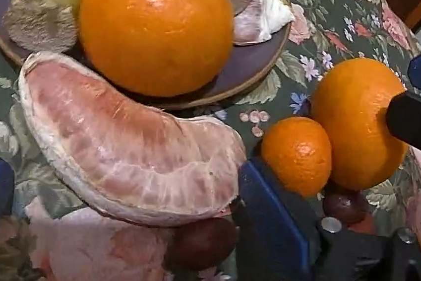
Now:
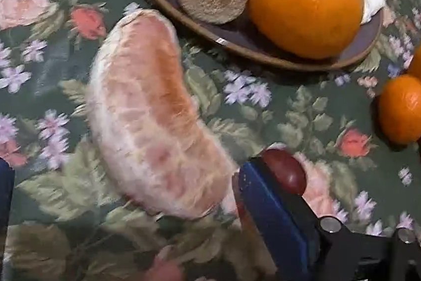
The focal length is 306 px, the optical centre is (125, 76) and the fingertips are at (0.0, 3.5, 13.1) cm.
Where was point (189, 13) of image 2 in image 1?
[18, 45]
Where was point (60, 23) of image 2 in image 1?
out of view
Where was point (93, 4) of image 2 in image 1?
out of view
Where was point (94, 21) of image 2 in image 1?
out of view
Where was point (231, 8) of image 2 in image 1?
[61, 38]
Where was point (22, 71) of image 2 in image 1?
out of view
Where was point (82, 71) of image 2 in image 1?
out of view
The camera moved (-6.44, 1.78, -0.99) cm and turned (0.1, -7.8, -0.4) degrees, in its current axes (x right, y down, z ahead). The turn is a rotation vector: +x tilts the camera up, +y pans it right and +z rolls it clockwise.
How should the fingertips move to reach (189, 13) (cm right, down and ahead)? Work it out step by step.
Match in image 1: (18, 45)
Lens distortion: small
Corrected for the turn = (18, 45) rotated by (-0.1, 7.8, 0.4) degrees = (63, 46)
Disparity in x = 63 − 189 = -126 px
Pixels from centre = 63 − 125 = -62 px
Depth = (focal length × move right − pixels from centre × move ahead) / disparity = (306 × (-6.44) − (-62) × (-0.99)) / (-126) = (-1970.64 − 61.38) / (-126) = -2032.02 / (-126) = 16.1 cm
Right of the camera ≈ 3.5 cm
Down from the camera ≈ -3.5 cm
From the fingertips = (right, down, depth) − fingertips = (3.5, -3.5, 16.1) − (0.0, 3.5, 13.1) = (3.5, -7.0, 3.0) cm
Would the fingertips close on that exact spot? no
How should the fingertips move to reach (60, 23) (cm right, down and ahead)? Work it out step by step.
Match in image 1: out of view, so can't triangulate
Estimated depth ≈ 15.8 cm
Right of the camera = (x − centre x) × depth / focal length = (60 − 125) × 15.8 / 306 = -3.4 cm
Down from the camera = (y − centre y) × depth / focal length = (23 − 76) × 15.8 / 306 = -2.7 cm
From the fingertips = (right, down, depth) − fingertips = (-3.4, -2.7, 15.8) − (0.0, 3.5, 13.1) = (-3.4, -6.2, 2.7) cm
Would the fingertips close on that exact spot? no
